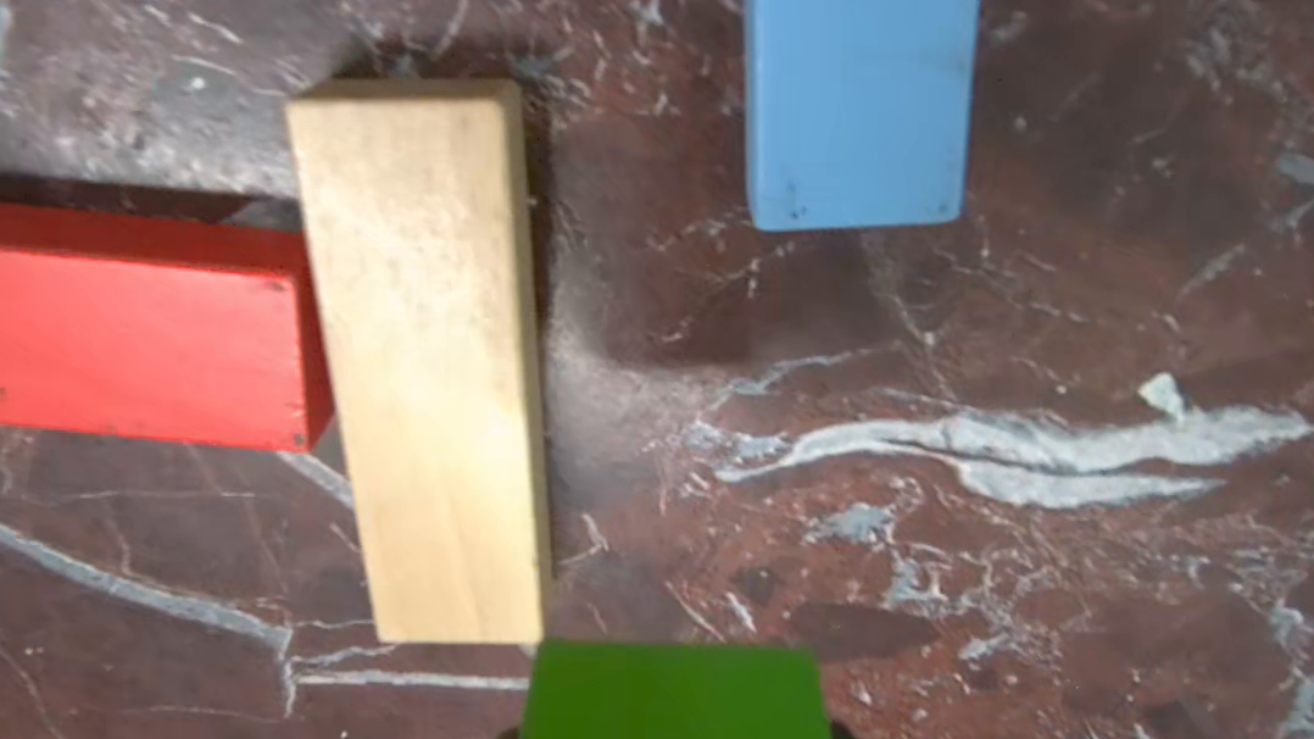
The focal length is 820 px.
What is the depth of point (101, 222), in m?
0.125
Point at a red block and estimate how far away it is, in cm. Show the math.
Pixel: (62, 321)
Endpoints: (89, 432), (109, 213)
Size in the image = sqrt((109 - 89)^2 + (432 - 213)^2) = 220 px
Physical size ≈ 3.2 cm
Distance = focal length * physical size / size in the image = 820 * 3.2 / 220 = 11.9 cm
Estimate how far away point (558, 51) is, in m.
0.120
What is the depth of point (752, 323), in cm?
13.7
